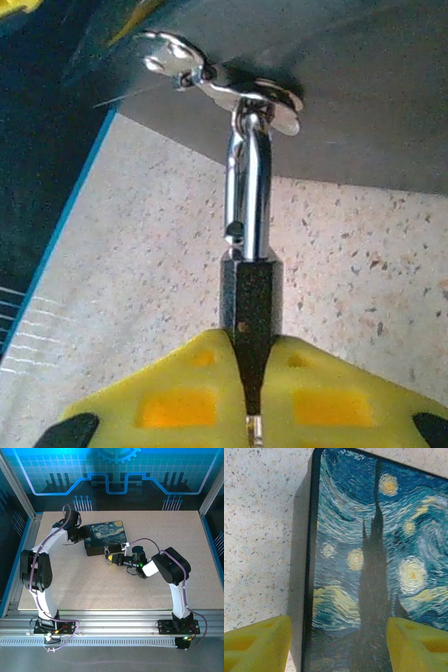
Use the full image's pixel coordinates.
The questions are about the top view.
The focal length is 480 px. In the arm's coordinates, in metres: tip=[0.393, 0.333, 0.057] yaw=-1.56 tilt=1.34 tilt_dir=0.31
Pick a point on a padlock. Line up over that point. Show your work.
Padlock: pixel (251, 296)
Where the gripper would land: (401, 405)
Gap right in the image ≈ 0.012 m (measured parallel to the ground, though from here the point appears left of the landing spot)
Gap up in the image ≈ 0.006 m
Image right, in the arm's axes = (cos(yaw), sin(yaw)) = (cos(-1.56), sin(-1.56)) = (0.011, -1.000)
Image up, in the arm's axes = (-sin(yaw), cos(yaw)) = (1.000, 0.011)
Move = gap right * image right + gap up * image up = 0.012 * (0.011, -1.000) + 0.006 * (1.000, 0.011) = (0.006, -0.012) m
Goal = tip + move = (0.393, 0.333) + (0.006, -0.012) = (0.399, 0.321) m
Distance to move = sqrt(0.006^2 + (-0.012)^2) = 0.013 m
Lined up before moving (within 0.02 m)? 0.013 < 0.02, so yes
